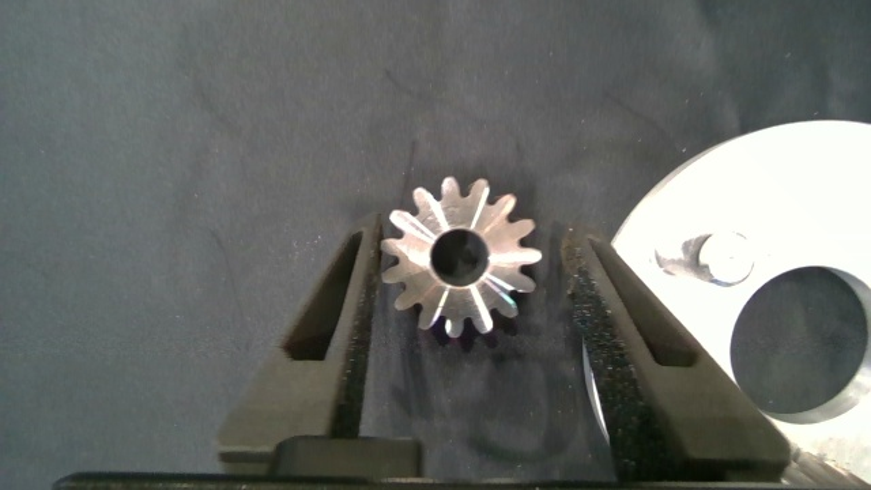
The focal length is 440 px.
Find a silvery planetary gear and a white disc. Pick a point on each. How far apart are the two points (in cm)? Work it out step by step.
Silvery planetary gear: at (460, 272), depth ≈ 12.5 cm
White disc: at (804, 177), depth ≈ 13.3 cm
Gap across the image ≈ 10.9 cm
Depth gap = 13.3 - 12.5 = 0.8 cm
Total distance = sqrt(gap across the image^2 + depth gap^2) = sqrt(10.9^2 + 0.8^2) = 10.9 cm
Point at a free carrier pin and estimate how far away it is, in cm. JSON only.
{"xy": [720, 256], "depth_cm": 10.9}
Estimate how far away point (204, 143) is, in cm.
13.7
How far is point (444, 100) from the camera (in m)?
0.14
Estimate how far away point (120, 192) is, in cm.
13.8
